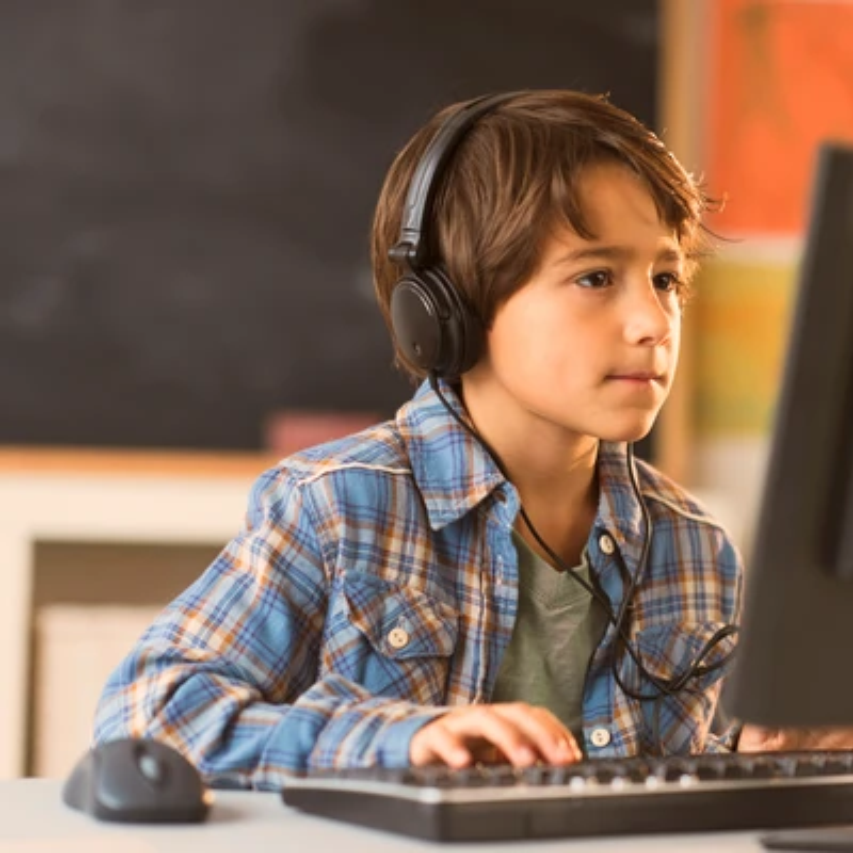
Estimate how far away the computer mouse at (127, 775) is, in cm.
218.0
